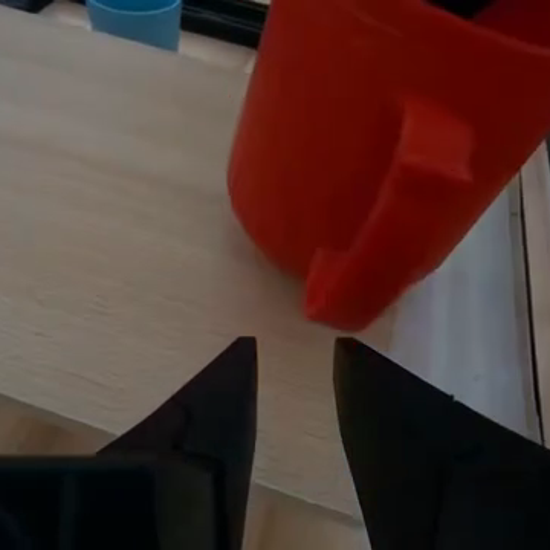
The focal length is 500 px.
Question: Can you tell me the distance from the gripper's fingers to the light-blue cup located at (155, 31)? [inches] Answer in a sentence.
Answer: From the fingertips, the distance to the light-blue cup located at (155, 31) comes to 14.5 in.

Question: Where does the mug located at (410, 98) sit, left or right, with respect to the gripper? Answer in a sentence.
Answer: From the hand's current position, the mug located at (410, 98) is to the right.

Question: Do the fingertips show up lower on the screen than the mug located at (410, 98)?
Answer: Yes.

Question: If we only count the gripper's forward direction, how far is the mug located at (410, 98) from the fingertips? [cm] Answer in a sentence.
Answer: Along the gripper's pointing direction, the mug located at (410, 98) lies ahead of the fingertips by 1.9 cm.

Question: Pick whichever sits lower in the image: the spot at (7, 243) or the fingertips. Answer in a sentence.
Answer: In the image, the fingertips appear lower than the spot at (7, 243).

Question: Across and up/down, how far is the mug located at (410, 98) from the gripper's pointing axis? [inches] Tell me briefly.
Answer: Shift 0.9 in to the right and 2.2 in up.

